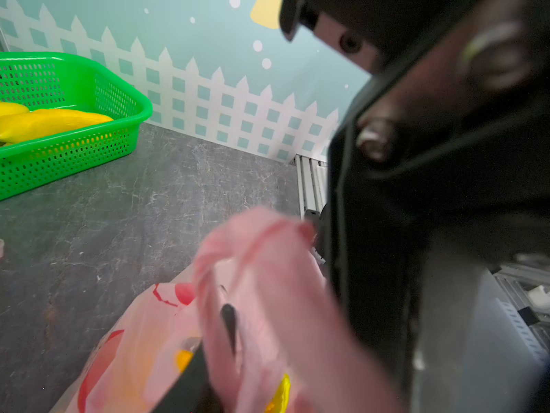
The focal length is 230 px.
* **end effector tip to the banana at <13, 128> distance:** 441 millimeters.
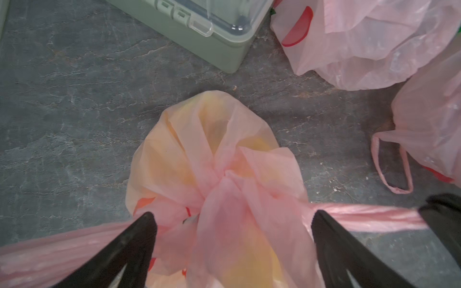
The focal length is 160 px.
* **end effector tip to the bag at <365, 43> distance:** 238 millimeters.
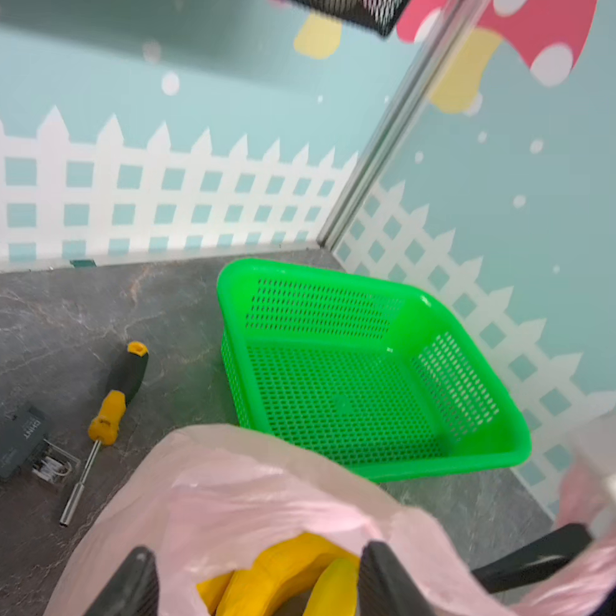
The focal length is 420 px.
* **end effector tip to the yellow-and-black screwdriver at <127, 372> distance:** 351 millimeters.
